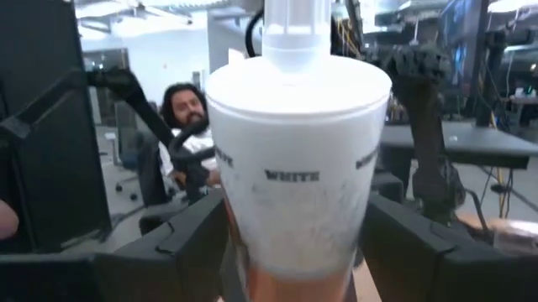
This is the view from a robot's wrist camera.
How far is the white nozzle at (x=296, y=42) from the tool's pointing line, up or down, in the wrist camera image? [centimeters] Round it.
6 cm up
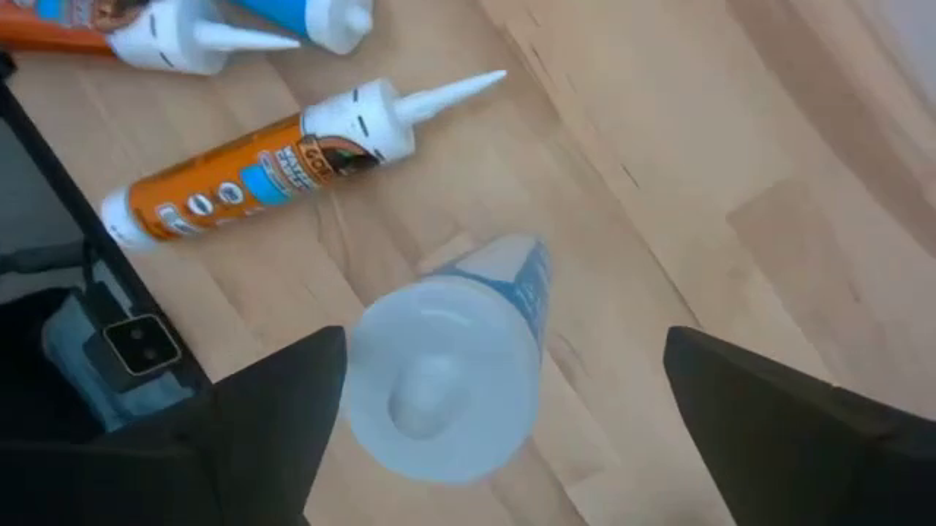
How far is the white nozzle at (x=417, y=107) from the tool's pointing line, up or down, in the wrist camera image? [centimeters] Round it.
5 cm up
